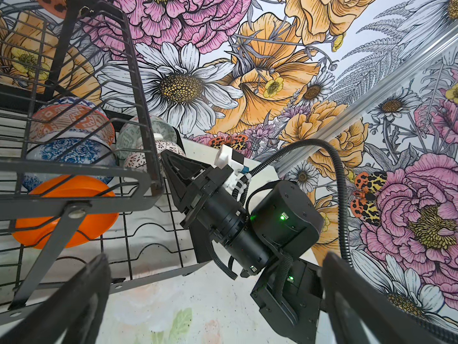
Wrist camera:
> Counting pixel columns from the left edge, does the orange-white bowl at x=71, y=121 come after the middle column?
no
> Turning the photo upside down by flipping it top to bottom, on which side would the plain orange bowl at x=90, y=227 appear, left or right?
left
